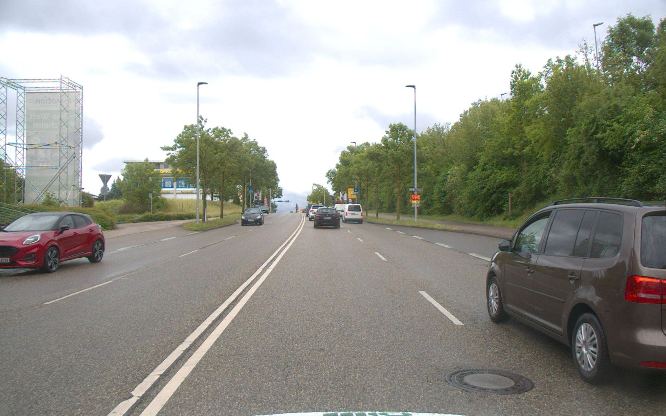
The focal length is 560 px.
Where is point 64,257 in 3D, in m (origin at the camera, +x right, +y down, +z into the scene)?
(-7.40, 1.36, 15.11)

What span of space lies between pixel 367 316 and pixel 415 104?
3734cm

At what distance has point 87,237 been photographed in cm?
1644

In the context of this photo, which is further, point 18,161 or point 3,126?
point 18,161

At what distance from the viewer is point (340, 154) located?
78.7m

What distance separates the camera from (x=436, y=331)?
22.8 feet

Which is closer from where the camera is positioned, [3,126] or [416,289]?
[416,289]

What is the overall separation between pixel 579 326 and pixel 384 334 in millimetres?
2274

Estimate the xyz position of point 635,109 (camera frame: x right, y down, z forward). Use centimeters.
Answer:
(1086, -330, 2044)

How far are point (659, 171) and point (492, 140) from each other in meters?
20.7

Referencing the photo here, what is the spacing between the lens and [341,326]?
23.3 ft

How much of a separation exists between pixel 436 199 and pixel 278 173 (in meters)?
25.4

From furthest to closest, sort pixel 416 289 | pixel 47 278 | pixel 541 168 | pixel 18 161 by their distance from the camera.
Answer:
pixel 18 161 > pixel 541 168 > pixel 47 278 > pixel 416 289

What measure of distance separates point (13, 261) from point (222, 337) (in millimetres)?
10676

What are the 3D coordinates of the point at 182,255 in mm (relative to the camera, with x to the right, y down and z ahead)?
(-5175, 1608, 18646)

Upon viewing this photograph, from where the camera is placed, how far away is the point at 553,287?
19.6 ft

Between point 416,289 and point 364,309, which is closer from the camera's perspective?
point 364,309

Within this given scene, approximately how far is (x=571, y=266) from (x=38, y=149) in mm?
42686

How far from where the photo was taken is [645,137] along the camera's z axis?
20.2 meters

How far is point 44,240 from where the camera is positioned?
14.2 meters

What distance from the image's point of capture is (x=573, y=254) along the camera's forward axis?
5.63 metres

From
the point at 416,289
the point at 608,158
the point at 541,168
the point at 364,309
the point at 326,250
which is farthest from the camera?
the point at 541,168

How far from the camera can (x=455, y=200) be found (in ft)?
178
